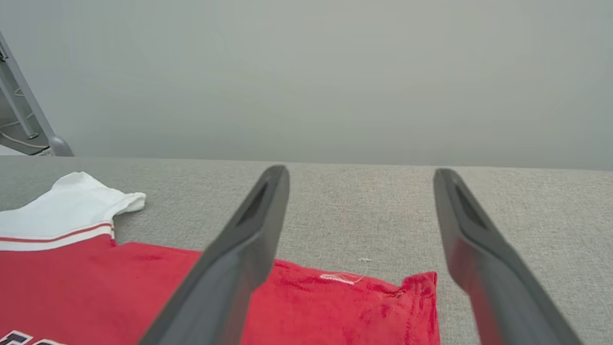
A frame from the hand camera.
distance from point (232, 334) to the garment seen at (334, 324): 19.4 cm.
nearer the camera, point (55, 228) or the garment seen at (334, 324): The garment seen at (334, 324).
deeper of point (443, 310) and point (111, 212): Point (111, 212).
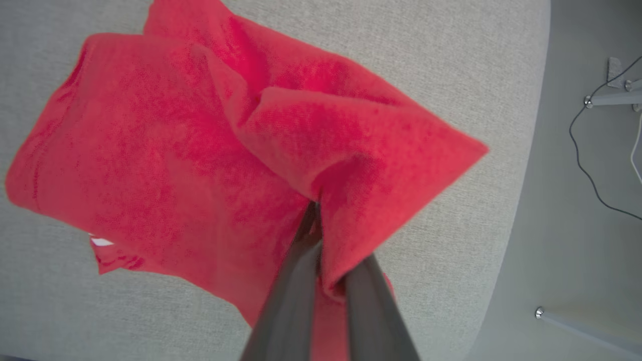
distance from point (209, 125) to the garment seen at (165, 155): 3.4 cm.
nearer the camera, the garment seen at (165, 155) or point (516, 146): The garment seen at (165, 155).
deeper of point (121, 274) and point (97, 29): Point (121, 274).
